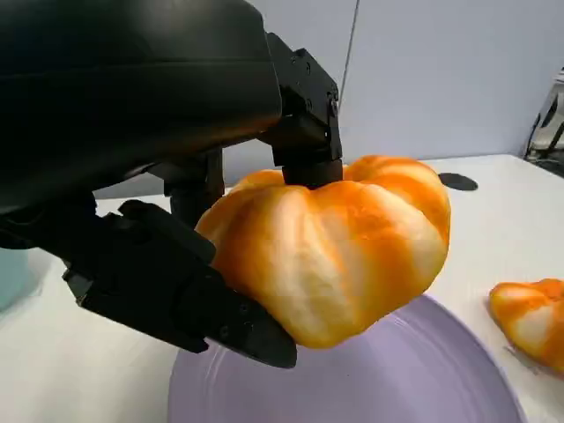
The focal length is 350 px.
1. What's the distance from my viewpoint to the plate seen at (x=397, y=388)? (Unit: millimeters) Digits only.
221
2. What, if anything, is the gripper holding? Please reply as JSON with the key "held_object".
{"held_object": "orange-and-cream bread roll"}
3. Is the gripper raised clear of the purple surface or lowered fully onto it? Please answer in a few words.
Raised clear of it
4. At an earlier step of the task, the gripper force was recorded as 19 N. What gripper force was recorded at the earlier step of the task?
The gripper force recorded at the earlier step was 19 N.
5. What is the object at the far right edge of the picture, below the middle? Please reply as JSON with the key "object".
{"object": "orange-and-cream bread-like item"}
